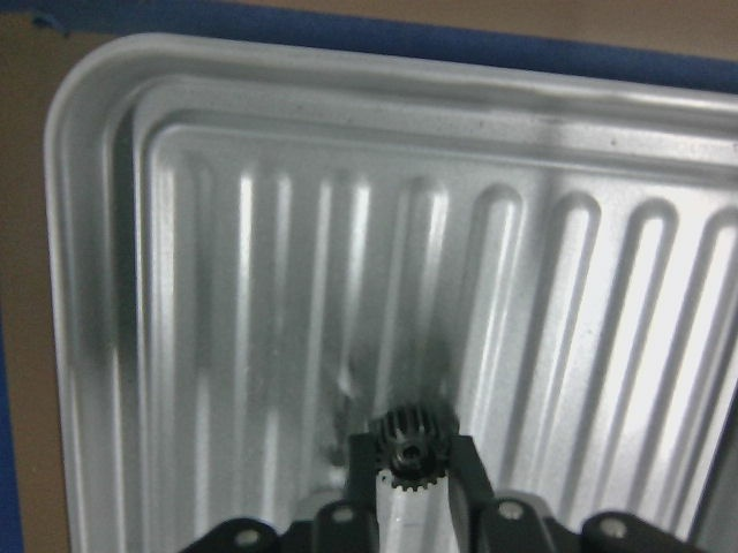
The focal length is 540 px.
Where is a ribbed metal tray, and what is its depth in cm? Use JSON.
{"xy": [306, 241], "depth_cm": 14.2}
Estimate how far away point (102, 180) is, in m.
0.135
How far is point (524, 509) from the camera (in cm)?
11.3
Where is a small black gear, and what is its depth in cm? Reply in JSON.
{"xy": [413, 432], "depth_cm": 14.7}
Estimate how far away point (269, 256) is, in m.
0.143
